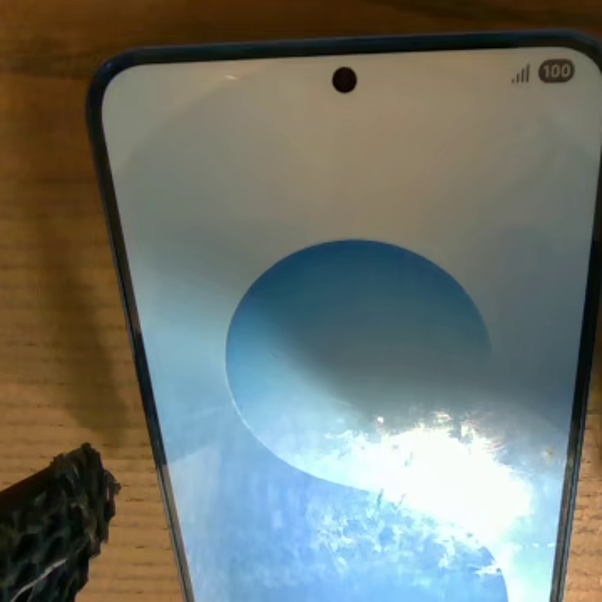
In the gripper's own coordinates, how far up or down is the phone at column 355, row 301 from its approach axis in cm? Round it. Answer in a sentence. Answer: Move 3 centimeters up.
